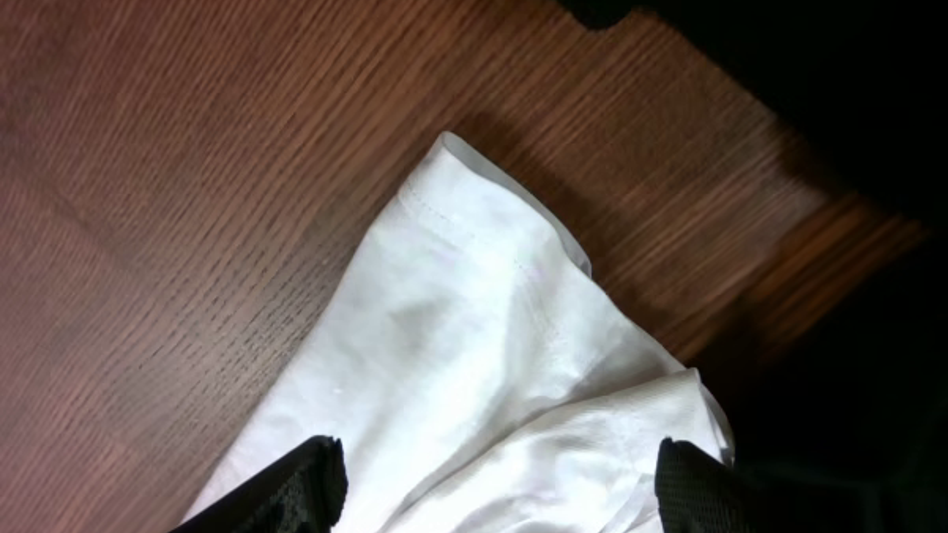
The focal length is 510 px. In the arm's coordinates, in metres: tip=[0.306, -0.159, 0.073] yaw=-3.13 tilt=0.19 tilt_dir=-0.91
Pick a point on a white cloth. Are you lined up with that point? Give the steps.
White cloth: pixel (499, 396)
Where the gripper would land: (528, 315)
Gap right in the picture ≈ -0.009 m
Gap up in the picture ≈ -0.031 m
Picture right, in the arm's axes = (cos(yaw), sin(yaw)) = (cos(-3.13), sin(-3.13)) = (-1.000, -0.012)
Picture up, in the arm's axes = (-sin(yaw), cos(yaw)) = (0.012, -1.000)
Move = gap right · picture right + gap up · picture up = -0.009 · (-1.000, -0.012) + (-0.031) · (0.012, -1.000) = (0.009, 0.031) m
New position = tip + move = (0.306, -0.159) + (0.009, 0.031) = (0.315, -0.128) m
Distance to move = √(0.009² + 0.031²) = 0.032 m
Lined up (within 0.02 m)? 0.032 ≥ 0.02, so no
